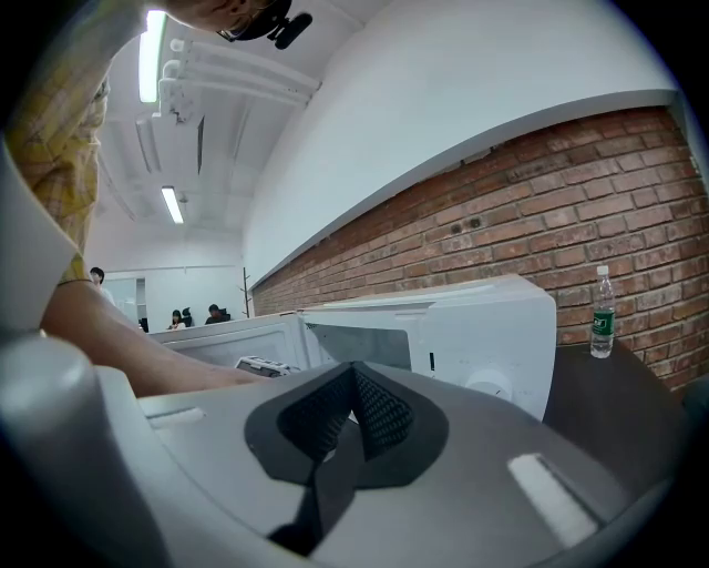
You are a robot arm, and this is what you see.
[request] Camera-to-microwave @ column 475, row 323 range in cm?
[reply] 10.1
[request] Camera-to-point column 265, row 337 range in cm?
[reply] 34.3
[request] Camera-to-point column 218, row 327 range in cm?
[reply] 28.4
[request] Camera-to-point column 480, row 166 range in cm?
[reply] 45.1
